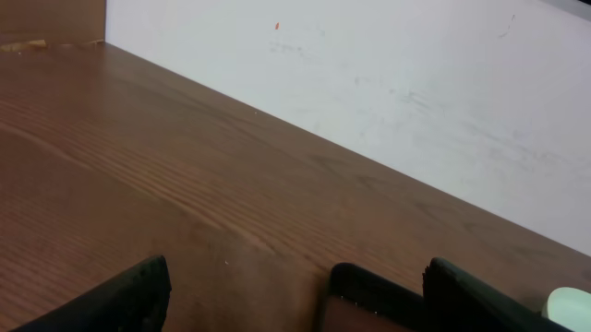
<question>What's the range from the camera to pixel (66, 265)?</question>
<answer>235 mm</answer>
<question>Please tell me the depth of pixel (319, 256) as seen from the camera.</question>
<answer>339 mm</answer>
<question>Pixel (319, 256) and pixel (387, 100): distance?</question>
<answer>336 mm</answer>
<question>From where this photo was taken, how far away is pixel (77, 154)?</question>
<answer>338 mm</answer>
